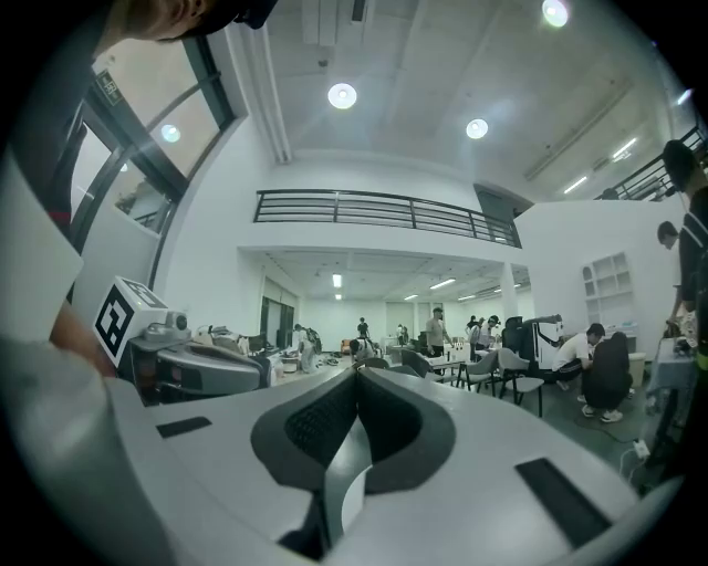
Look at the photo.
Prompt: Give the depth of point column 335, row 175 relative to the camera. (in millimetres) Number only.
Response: 3801

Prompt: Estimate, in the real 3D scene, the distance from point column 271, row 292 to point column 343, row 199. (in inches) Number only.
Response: 139.2

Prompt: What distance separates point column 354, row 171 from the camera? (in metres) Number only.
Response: 3.893

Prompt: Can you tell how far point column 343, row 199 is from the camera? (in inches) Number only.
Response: 137.2

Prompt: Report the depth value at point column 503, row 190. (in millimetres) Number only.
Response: 4389

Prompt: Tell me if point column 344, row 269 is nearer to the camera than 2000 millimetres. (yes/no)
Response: no

